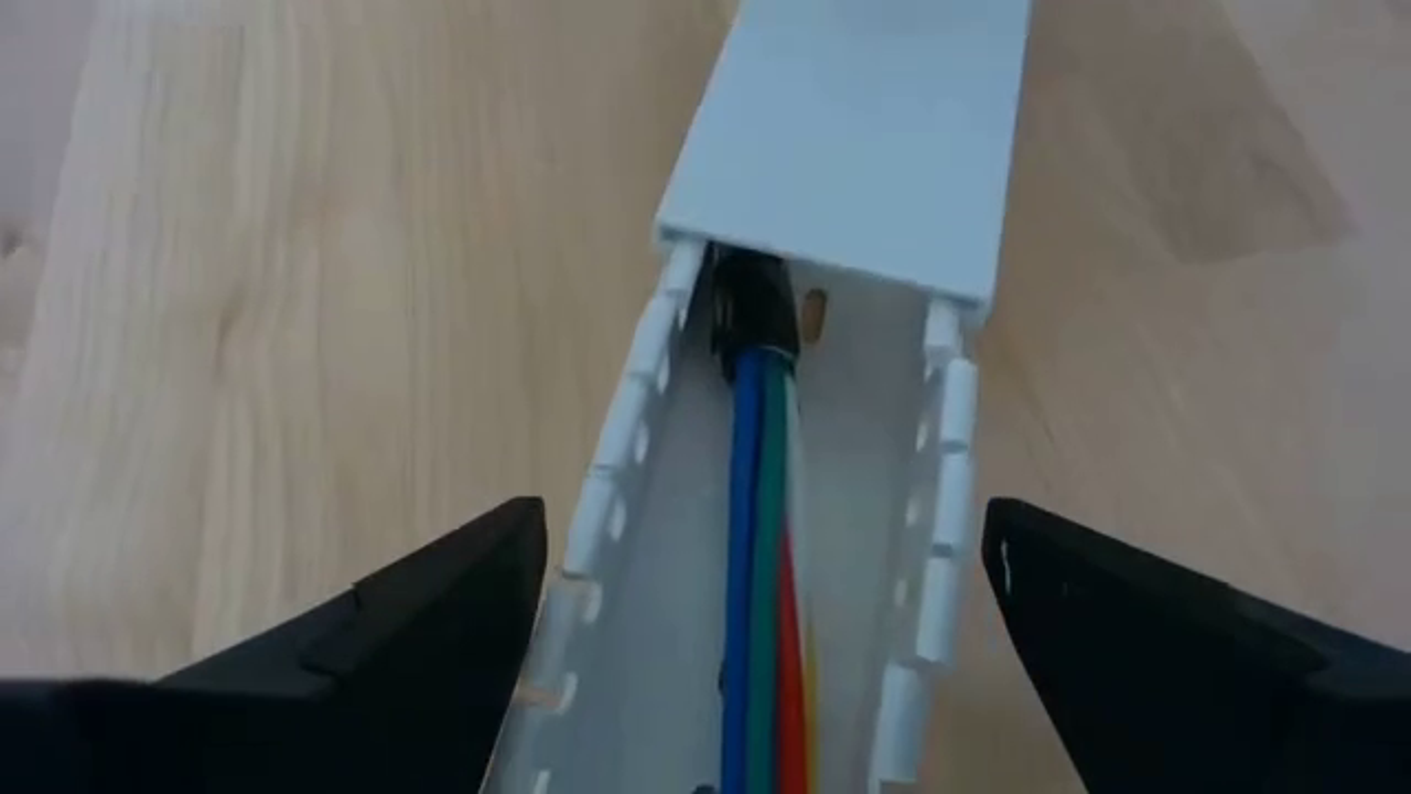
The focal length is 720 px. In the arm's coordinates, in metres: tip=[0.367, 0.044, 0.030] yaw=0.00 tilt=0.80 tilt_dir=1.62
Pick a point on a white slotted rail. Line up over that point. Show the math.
White slotted rail: at (629, 442)
Spot straight below the gripper: (775, 547)
Error right in the picture ≈ -0.021 m
Error up in the picture ≈ 0.010 m
Picture right, in the arm's axes = (cos(yaw), sin(yaw)) = (cos(0.00), sin(0.00)) = (1.000, 0.000)
Picture up, in the arm's axes = (-sin(yaw), cos(yaw)) = (0.000, 1.000)
Move = error right × picture right + error up × picture up = -0.021 × (1.000, 0.000) + 0.010 × (0.000, 1.000) = (-0.021, 0.010) m
Target = tip + move = (0.367, 0.044) + (-0.021, 0.010) = (0.346, 0.054) m
Distance to move = √((-0.021)² + 0.010²) = 0.023 m
Lined up already (within 0.02 m)? 0.023 ≥ 0.02, so no
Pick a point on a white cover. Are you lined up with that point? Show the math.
White cover: at (867, 133)
Spot straight below the gripper: (775, 547)
Error right in the picture ≈ 0.018 m
Error up in the picture ≈ 0.065 m
Picture right, in the arm's axes = (cos(yaw), sin(yaw)) = (cos(0.00), sin(0.00)) = (1.000, 0.000)
Picture up, in the arm's axes = (-sin(yaw), cos(yaw)) = (0.000, 1.000)
Move = error right × picture right + error up × picture up = 0.018 × (1.000, 0.000) + 0.065 × (0.000, 1.000) = (0.018, 0.065) m
Target = tip + move = (0.367, 0.044) + (0.018, 0.065) = (0.385, 0.109) m
Distance to move = √(0.018² + 0.065²) = 0.067 m
Lined up (within 0.02 m)? 0.067 ≥ 0.02, so no
